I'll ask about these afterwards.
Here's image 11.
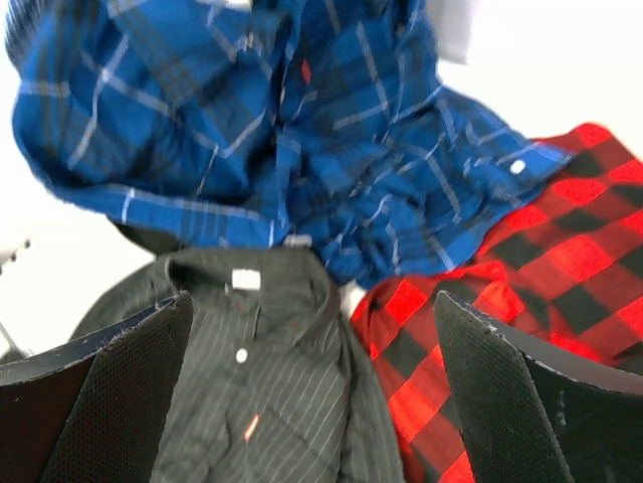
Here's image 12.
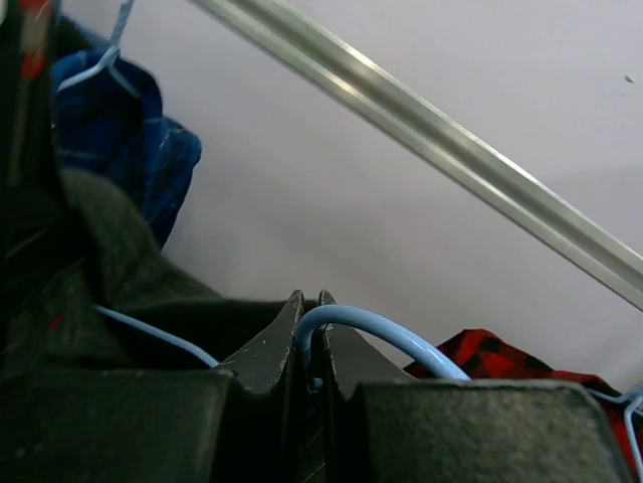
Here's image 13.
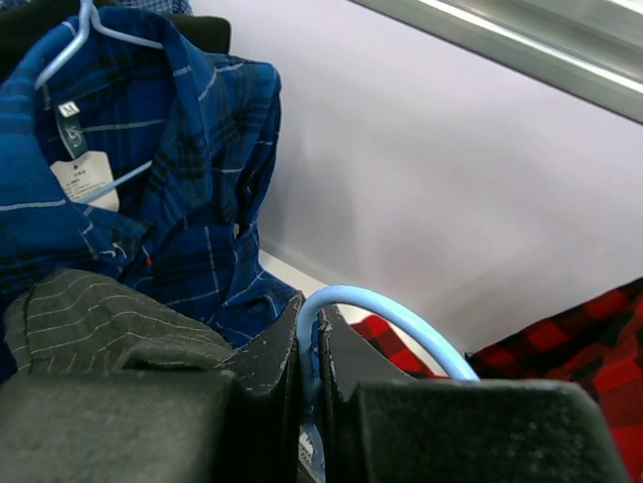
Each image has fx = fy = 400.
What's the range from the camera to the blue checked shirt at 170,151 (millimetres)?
322
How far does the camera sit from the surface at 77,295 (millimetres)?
246
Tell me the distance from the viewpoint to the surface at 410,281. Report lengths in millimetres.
640
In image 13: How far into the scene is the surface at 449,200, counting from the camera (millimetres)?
533
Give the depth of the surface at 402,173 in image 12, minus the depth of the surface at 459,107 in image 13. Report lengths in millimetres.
118
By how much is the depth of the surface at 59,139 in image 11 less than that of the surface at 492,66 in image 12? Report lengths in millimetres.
274
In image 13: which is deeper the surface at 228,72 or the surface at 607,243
surface at 607,243
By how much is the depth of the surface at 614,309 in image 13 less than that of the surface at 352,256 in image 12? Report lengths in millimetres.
226
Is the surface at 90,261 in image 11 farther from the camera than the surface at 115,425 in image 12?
Yes
